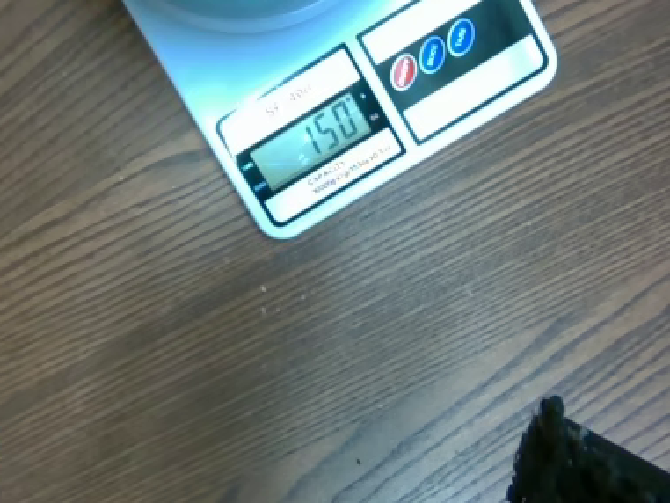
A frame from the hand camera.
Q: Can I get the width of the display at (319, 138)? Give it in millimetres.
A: About 20 millimetres.
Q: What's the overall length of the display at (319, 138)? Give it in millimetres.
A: It's about 52 millimetres long.
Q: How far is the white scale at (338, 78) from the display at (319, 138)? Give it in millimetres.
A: Around 27 millimetres, point to point.
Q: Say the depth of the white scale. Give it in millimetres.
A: It's about 251 millimetres away.
